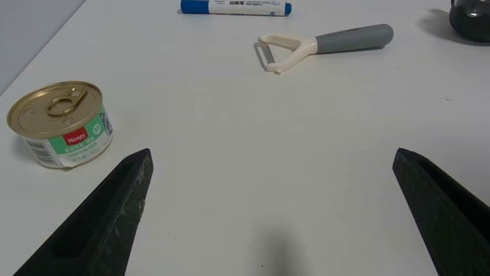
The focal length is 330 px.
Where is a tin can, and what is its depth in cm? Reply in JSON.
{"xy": [59, 123], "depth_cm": 27.6}
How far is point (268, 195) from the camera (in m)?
0.271
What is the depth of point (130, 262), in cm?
23.6
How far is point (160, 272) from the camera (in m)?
0.230
